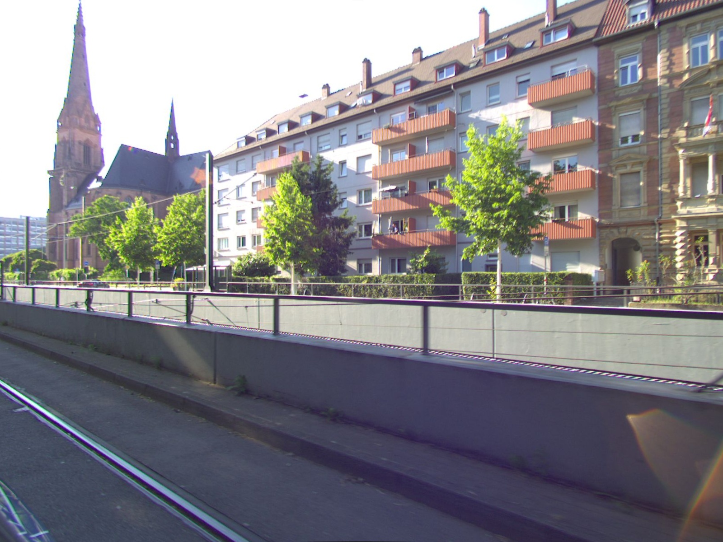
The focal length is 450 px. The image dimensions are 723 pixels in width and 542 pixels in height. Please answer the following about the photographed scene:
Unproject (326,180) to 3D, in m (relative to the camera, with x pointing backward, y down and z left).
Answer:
(-35.67, -6.95, 2.73)

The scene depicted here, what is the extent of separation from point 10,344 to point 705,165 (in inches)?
1188

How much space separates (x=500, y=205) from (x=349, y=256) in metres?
22.1

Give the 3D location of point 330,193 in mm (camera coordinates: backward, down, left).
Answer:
(-36420, -6139, 2510)

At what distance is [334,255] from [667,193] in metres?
22.5

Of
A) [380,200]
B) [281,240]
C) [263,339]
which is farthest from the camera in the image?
[380,200]

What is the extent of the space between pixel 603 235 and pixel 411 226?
534 inches

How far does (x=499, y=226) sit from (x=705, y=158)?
12.5 metres

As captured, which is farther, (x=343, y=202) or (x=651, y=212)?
(x=343, y=202)

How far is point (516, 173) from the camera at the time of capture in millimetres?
21663

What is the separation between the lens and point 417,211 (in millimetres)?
35543

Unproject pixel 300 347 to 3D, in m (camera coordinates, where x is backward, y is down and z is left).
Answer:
(-16.39, 2.69, 2.22)

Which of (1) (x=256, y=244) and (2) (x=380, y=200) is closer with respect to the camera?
(2) (x=380, y=200)

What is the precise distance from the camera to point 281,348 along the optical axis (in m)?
17.2

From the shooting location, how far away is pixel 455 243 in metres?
33.2

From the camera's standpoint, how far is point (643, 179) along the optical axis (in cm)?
2557

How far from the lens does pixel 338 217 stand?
41264 millimetres

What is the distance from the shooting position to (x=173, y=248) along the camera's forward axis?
39.1 m

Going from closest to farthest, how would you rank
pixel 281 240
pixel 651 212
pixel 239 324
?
1. pixel 239 324
2. pixel 651 212
3. pixel 281 240

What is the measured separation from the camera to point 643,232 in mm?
25558

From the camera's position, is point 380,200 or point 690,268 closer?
point 690,268

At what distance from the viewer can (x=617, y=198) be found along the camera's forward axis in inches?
1041

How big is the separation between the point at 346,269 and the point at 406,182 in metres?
9.45
